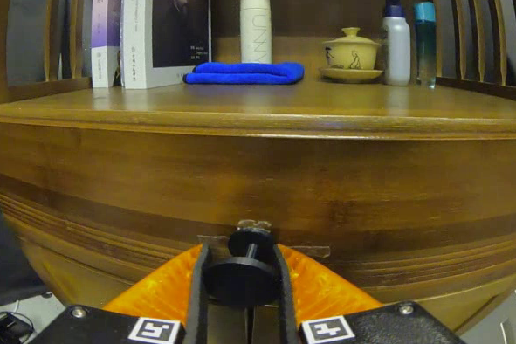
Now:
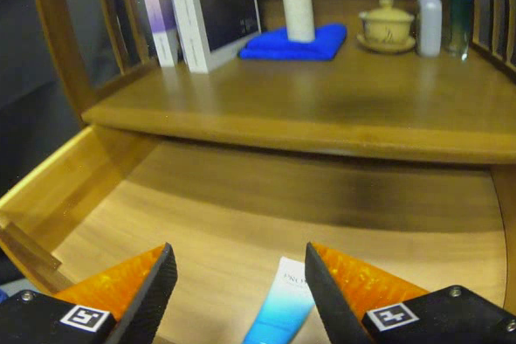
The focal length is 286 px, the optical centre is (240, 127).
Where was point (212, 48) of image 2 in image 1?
[156, 64]
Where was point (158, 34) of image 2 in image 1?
[98, 48]
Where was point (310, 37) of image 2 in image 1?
[267, 61]
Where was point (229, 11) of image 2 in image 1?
[180, 30]
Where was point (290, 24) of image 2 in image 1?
[245, 48]
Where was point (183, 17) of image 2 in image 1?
[130, 21]
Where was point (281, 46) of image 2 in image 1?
[234, 69]
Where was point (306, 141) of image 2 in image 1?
[292, 125]
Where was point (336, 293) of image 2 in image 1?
on the gripper
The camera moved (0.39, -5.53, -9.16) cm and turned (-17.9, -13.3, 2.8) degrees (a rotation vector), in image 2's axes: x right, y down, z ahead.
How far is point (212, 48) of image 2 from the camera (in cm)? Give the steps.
In image 1: (156, 64)
Lens distortion: too large to triangulate
Depth ~ 38.5 cm
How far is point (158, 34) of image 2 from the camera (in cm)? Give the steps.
In image 1: (98, 48)
Lens distortion: too large to triangulate
Depth ~ 42.4 cm
